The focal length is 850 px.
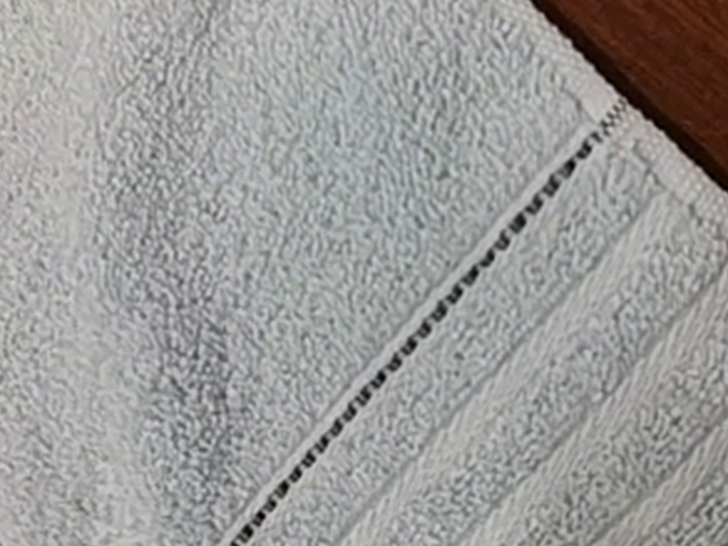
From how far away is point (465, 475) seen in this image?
130mm

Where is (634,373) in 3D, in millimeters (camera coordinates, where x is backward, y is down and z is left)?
(-119, 15, -40)

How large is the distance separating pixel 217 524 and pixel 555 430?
2.53 inches

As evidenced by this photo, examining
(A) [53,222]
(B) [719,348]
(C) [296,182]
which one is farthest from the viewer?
(A) [53,222]

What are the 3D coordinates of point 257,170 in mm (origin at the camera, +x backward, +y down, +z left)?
(-143, -17, 18)

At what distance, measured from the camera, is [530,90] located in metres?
0.124

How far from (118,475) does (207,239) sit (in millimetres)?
50

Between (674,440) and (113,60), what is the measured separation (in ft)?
0.400

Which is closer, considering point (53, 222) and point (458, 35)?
point (458, 35)

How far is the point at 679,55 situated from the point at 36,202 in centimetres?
12.4

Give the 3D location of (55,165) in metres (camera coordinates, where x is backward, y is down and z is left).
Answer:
(-0.162, -0.021, 0.062)

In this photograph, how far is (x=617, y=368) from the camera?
0.120 meters

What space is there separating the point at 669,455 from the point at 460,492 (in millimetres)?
34

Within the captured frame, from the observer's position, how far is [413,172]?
0.132m

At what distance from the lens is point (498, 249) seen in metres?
0.127

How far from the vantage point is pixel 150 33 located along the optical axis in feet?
0.501

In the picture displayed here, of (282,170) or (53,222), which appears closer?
(282,170)

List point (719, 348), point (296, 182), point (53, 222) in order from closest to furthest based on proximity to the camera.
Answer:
1. point (719, 348)
2. point (296, 182)
3. point (53, 222)

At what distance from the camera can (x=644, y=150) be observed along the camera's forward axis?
117mm

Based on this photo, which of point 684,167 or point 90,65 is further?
point 90,65

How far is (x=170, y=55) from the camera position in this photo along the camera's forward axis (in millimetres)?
151

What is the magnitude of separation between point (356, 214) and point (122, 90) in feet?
0.181

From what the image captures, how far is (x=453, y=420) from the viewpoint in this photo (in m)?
0.130
